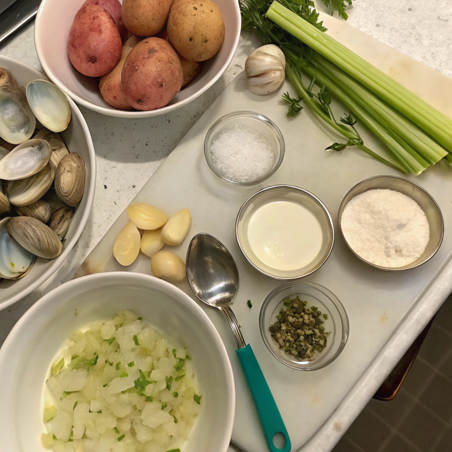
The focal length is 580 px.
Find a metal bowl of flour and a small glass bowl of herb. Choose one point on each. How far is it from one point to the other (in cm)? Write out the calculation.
Metal bowl of flour: at (411, 193), depth ≈ 51.9 cm
Small glass bowl of herb: at (303, 325), depth ≈ 50.4 cm
Gap in the image plane ≈ 15.2 cm
Depth gap = 51.9 - 50.4 = 1.5 cm
Total distance = √(gap in the image plane² + depth gap²) = √(15.2² + 1.5²) = 15.3 cm
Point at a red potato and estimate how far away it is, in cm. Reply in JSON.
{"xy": [94, 41], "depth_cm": 49.6}
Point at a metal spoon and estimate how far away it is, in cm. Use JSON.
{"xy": [220, 294], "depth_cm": 50.9}
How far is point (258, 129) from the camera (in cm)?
55.6
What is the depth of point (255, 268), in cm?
50.7
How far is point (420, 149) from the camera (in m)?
0.517
